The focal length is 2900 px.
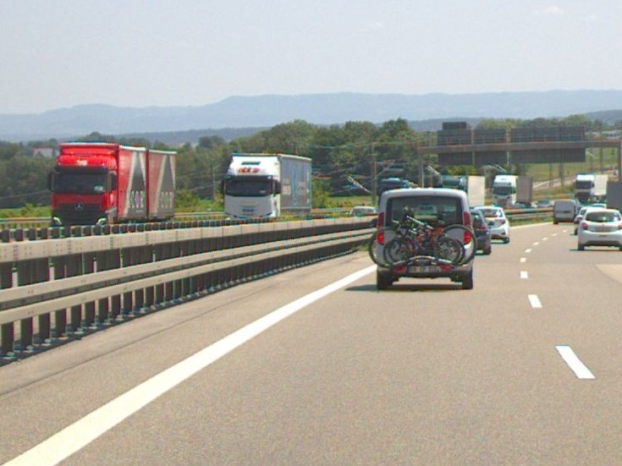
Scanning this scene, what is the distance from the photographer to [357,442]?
18.6 meters

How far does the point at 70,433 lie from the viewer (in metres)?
19.3

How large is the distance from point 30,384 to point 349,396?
9.64 feet

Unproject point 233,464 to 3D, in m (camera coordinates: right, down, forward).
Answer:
(-0.45, 1.35, 17.04)

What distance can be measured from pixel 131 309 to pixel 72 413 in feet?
53.8

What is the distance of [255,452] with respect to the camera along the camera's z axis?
701 inches

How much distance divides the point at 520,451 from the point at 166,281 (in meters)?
20.3

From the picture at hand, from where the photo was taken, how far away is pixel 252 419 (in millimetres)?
20338

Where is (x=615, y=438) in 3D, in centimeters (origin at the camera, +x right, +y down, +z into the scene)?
(202, 135, 1918)

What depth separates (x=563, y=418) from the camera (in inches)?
824

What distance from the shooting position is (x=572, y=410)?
21500mm

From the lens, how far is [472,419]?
20.5 m

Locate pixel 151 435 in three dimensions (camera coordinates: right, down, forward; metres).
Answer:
(-1.05, 1.33, 19.33)

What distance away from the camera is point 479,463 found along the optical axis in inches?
679

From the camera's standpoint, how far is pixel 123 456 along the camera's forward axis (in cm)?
1768
